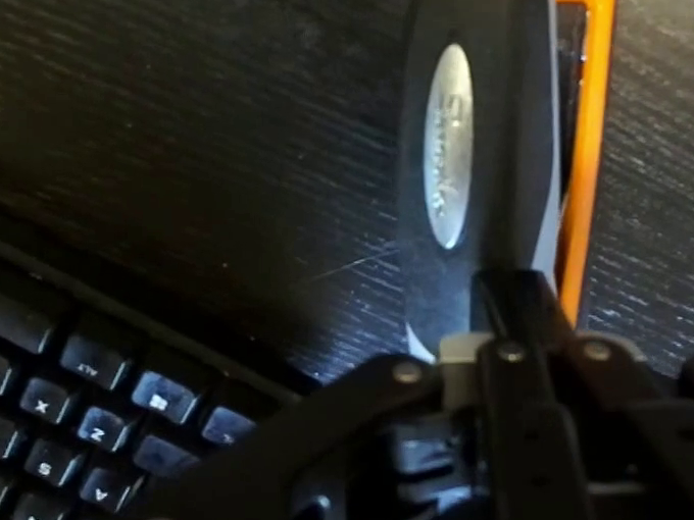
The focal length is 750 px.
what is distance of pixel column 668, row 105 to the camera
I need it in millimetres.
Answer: 215 mm.
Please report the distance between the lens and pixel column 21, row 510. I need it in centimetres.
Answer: 24.2 cm.
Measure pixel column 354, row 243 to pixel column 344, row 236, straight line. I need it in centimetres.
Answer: 0.4 cm.
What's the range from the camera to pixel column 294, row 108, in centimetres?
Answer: 22.8 cm.
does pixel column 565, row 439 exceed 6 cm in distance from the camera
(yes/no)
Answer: Yes.
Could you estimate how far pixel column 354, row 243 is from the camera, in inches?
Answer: 9.5 in.
